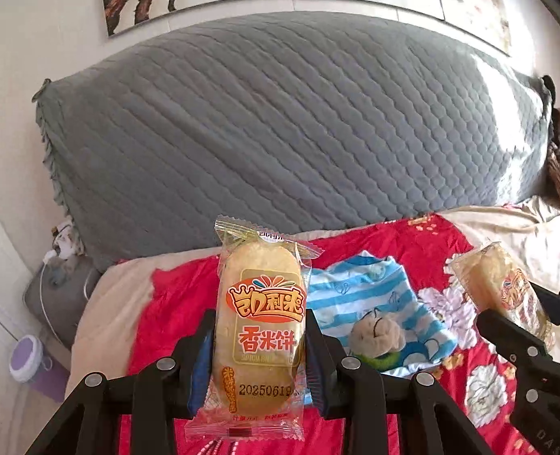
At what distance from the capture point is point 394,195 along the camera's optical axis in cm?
66.3

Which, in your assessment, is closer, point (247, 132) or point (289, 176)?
point (247, 132)

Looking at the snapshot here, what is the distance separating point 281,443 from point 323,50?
0.777 m

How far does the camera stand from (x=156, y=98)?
48.2cm

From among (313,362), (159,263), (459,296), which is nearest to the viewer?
(313,362)

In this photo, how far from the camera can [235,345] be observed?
0.289 feet

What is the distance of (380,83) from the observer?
1.738ft

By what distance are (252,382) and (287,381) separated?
14mm

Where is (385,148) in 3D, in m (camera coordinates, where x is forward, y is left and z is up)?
(0.605, -0.283, 0.215)

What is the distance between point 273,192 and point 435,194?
1.688ft

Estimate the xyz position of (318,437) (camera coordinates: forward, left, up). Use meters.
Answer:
(0.258, -0.062, -0.293)

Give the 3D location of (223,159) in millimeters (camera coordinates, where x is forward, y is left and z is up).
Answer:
(567, 131, 163)

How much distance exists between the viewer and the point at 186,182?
1.890 feet

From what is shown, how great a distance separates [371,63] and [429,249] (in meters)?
0.475

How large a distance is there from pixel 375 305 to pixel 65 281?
947mm

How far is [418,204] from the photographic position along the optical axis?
68.3 cm

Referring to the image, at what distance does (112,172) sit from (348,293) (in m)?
0.625

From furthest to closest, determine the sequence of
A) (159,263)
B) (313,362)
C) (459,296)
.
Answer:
1. (159,263)
2. (459,296)
3. (313,362)

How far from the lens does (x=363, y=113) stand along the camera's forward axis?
1.843 ft

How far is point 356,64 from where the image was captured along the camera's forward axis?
0.506m

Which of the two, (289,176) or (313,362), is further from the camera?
(289,176)

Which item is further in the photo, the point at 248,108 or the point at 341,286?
the point at 248,108

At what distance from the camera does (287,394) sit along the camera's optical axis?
3.23 inches
